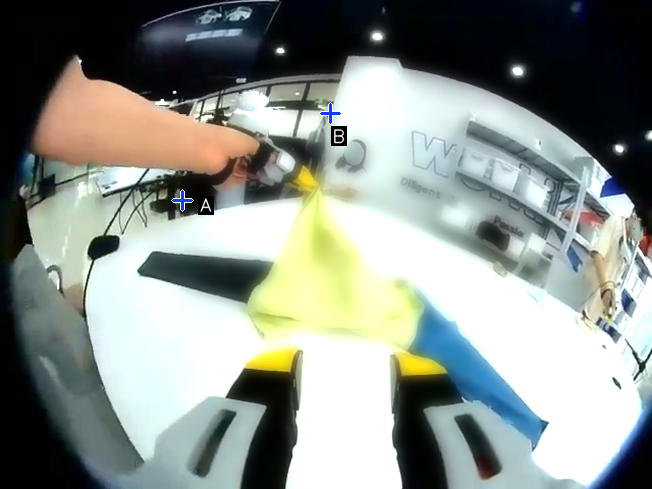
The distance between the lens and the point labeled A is 2.18 m.
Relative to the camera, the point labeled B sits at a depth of 2.27 m.
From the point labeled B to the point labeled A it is 2.18 m.
